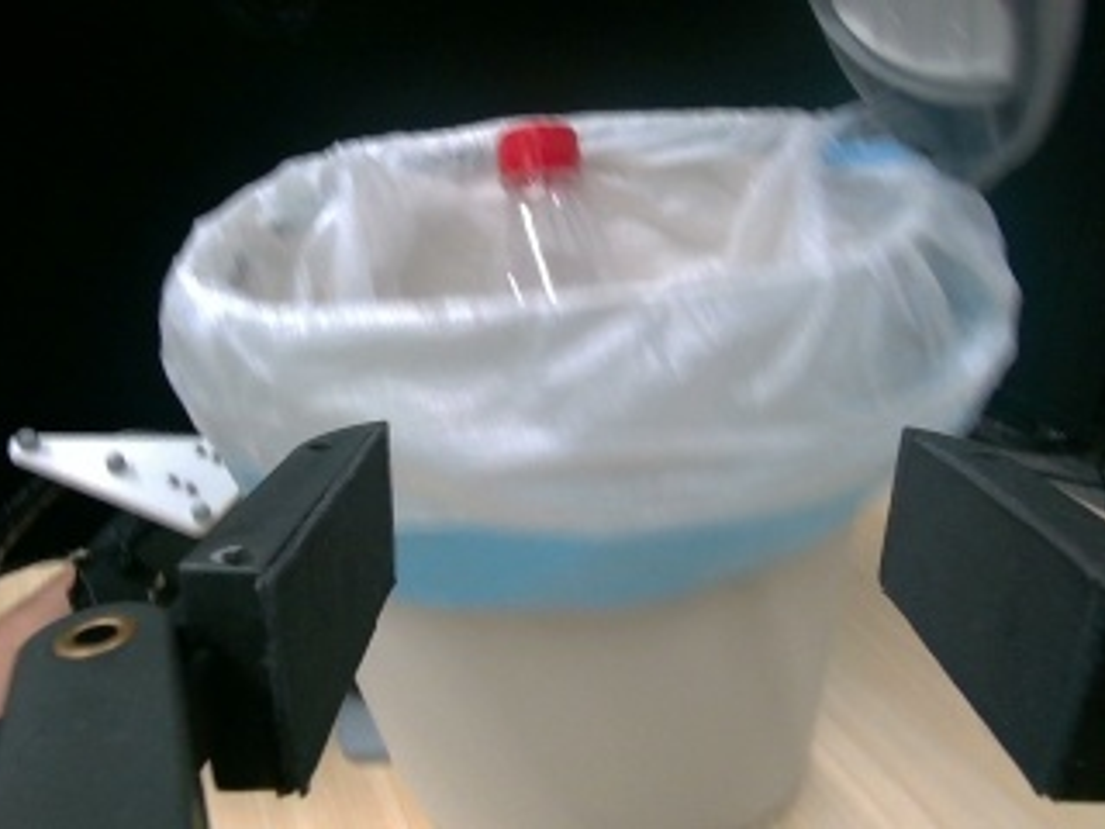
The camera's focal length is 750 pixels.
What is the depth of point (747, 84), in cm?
110.1
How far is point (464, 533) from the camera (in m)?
0.174
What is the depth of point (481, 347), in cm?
15.8
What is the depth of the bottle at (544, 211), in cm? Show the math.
Real size ≈ 2.9 cm
Endpoints: (508, 214), (584, 209)
Size in pixels = √((584 - 508)² + (214 - 209)²) = 76 px
Distance from the camera = focal length × real size / size in pixels = 750 × 2.9 / 76 = 28.6 cm
